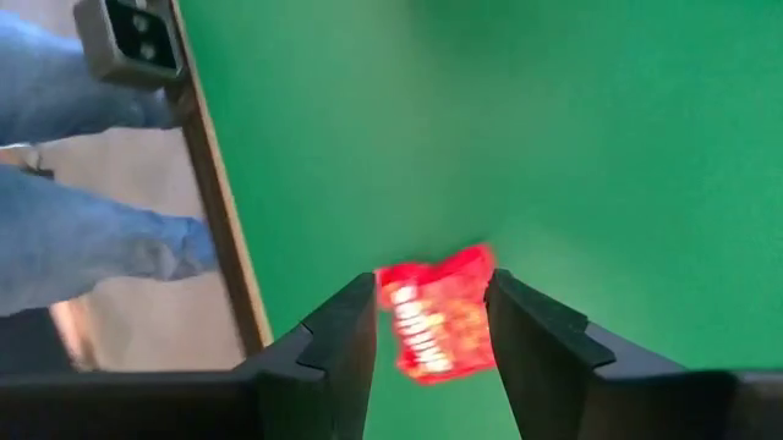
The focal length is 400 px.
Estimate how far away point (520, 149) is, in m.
0.215
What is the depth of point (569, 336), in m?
0.067
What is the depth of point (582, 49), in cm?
20.1
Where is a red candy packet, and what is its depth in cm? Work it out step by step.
Pixel: (431, 293)
Opposite edges: (433, 266), (459, 376)
Apparent size = sqrt((459 - 433)^2 + (376 - 266)^2) = 113 px
Physical size ≈ 6.8 cm
Distance from the camera = focal length * physical size / apparent size = 400 * 6.8 / 113 = 24.1 cm
